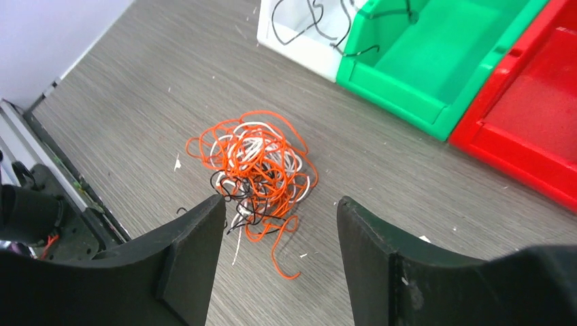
**Is there more horizontal room between the red rectangular plastic bin located at (512, 137) and the left edge of the photo than between it and the right edge? Answer in JSON.**
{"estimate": "yes"}

**If the robot turned its wrist camera as little as possible so that the green rectangular plastic bin located at (423, 56) just slipped out of view, would it turn right or left? Answer in JSON.**
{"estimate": "left"}

